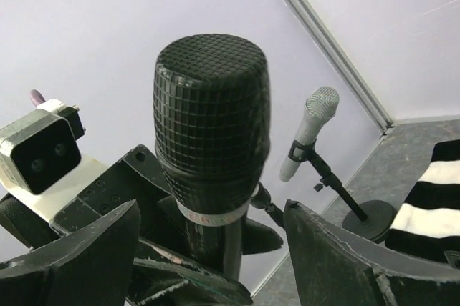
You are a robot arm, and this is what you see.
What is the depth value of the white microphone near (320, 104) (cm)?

45.9 cm.

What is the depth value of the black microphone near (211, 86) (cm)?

9.1 cm.

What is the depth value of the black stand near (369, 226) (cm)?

59.7 cm.

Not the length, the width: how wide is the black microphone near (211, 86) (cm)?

4.2 cm.

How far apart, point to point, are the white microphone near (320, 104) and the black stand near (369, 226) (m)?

0.287 m.

